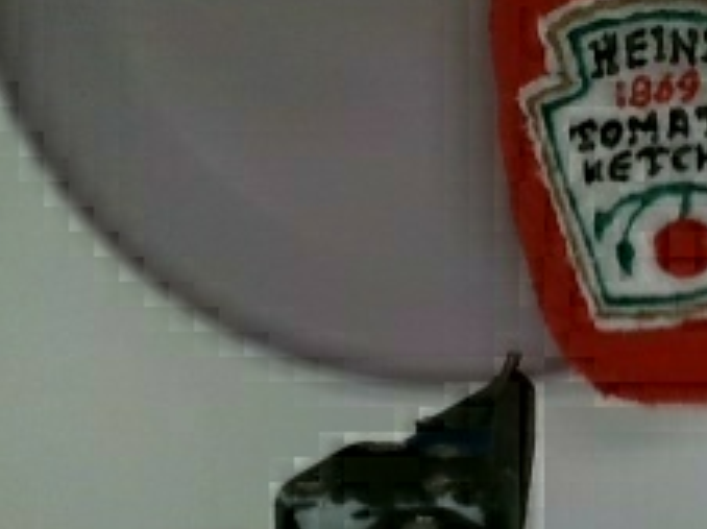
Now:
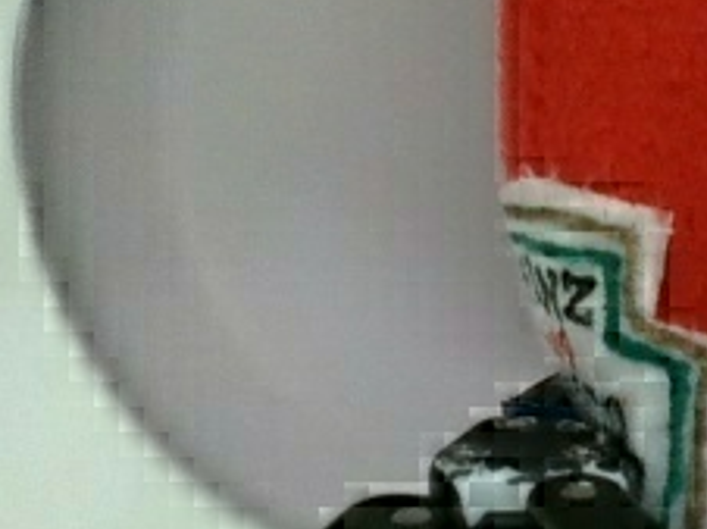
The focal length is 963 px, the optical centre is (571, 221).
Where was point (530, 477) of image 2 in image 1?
on the gripper
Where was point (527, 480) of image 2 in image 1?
on the gripper
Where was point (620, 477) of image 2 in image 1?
on the gripper
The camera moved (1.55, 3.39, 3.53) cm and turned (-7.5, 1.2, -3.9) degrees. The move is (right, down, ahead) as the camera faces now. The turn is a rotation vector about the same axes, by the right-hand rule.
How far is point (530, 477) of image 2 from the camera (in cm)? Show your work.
Match in image 1: it moves with the camera, so can't triangulate
Estimated depth ~ 11.5 cm
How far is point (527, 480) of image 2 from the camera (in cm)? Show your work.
Match in image 1: it moves with the camera, so can't triangulate
Estimated depth ~ 11.3 cm
